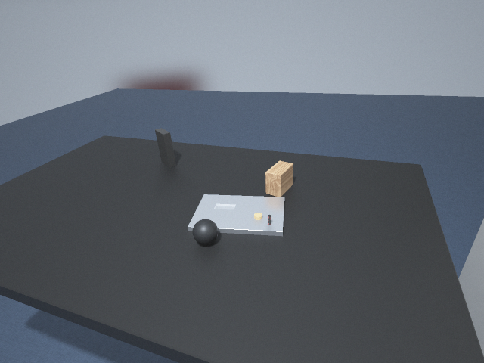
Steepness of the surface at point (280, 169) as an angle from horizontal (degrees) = 1
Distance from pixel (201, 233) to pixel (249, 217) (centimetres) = 11
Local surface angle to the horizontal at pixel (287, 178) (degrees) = 90
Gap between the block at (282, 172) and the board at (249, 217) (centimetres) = 1
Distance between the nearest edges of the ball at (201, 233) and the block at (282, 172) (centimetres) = 16
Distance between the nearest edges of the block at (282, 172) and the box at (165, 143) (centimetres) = 28
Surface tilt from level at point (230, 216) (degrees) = 0
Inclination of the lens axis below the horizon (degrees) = 29
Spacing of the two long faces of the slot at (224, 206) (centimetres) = 2
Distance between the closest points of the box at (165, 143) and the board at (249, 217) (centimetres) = 19
